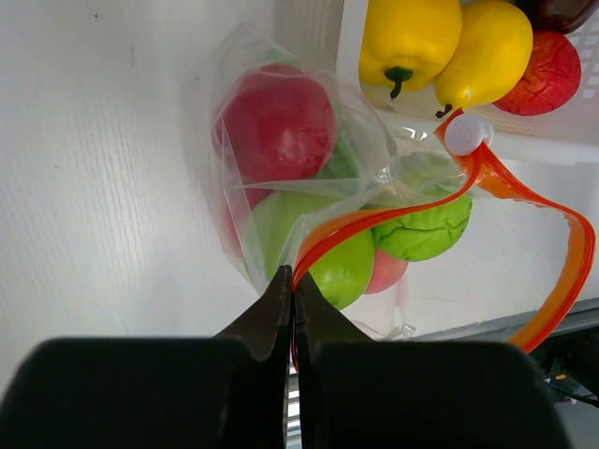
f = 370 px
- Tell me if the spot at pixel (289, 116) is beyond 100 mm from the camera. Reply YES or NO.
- YES.
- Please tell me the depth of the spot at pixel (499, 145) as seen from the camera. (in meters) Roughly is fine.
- Around 0.26 m.
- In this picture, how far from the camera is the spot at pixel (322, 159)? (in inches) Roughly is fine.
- Around 9 in.
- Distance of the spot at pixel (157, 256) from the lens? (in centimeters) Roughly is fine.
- Around 33 cm.
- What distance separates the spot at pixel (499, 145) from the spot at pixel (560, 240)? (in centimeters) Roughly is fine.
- Around 28 cm.
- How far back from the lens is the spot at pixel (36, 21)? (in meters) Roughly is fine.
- Around 0.25 m.
